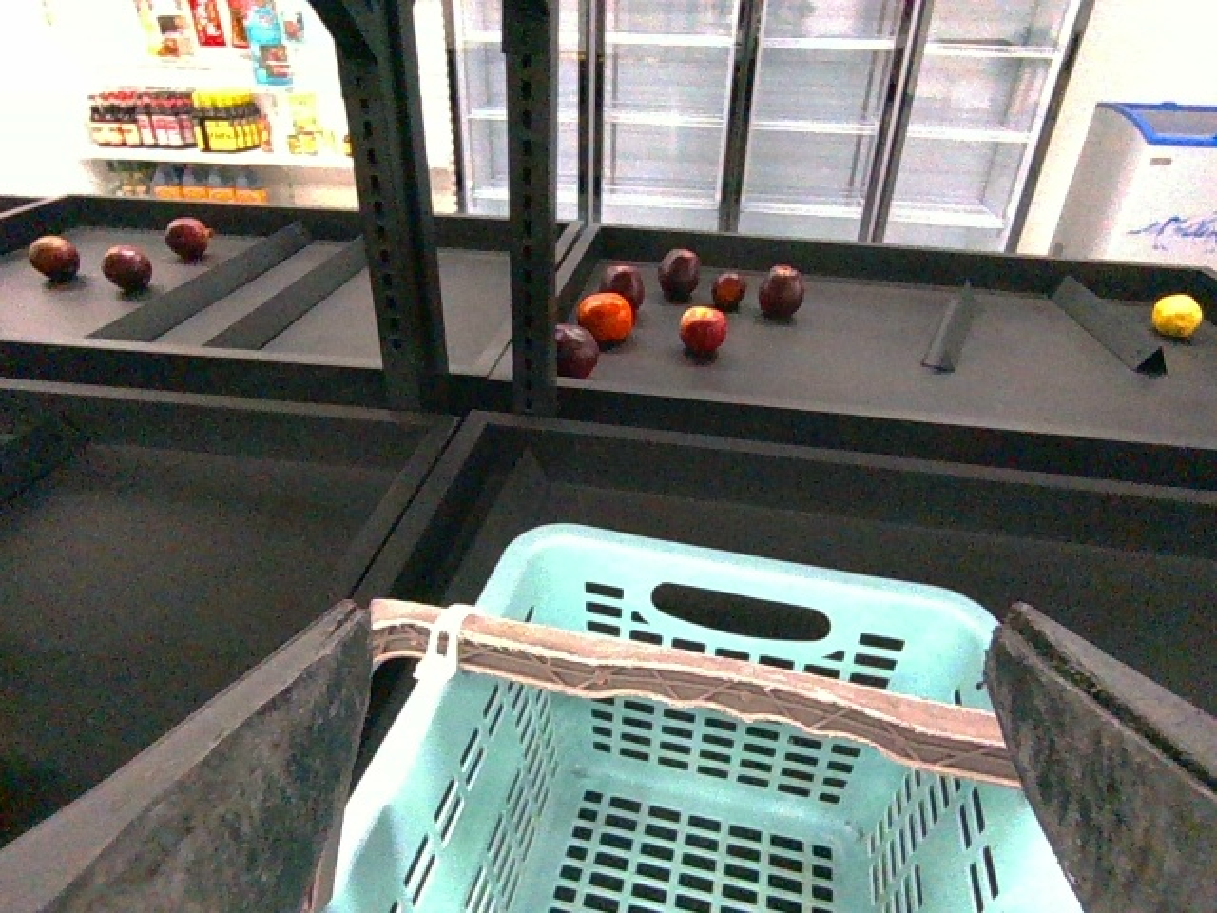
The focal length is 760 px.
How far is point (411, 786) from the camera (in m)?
0.330
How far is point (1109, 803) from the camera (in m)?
0.077
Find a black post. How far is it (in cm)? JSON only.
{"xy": [535, 96], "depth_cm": 70.8}
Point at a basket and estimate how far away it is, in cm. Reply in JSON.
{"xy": [504, 797], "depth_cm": 44.5}
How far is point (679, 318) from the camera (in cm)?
143.1
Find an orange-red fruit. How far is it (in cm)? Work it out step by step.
Position in the image: (605, 314)
Edge pixels: (579, 319), (632, 319)
Span in pixels = 632 - 579 = 53 px
True span ≈ 8.9 cm
Distance = focal length * true span / span in pixels = 760 * 8.9 / 53 = 127.6 cm
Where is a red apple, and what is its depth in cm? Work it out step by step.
Position in the image: (704, 324)
Edge pixels: (679, 330), (727, 330)
Span in pixels = 727 - 679 = 48 px
True span ≈ 8.0 cm
Distance = focal length * true span / span in pixels = 760 * 8.0 / 48 = 126.7 cm
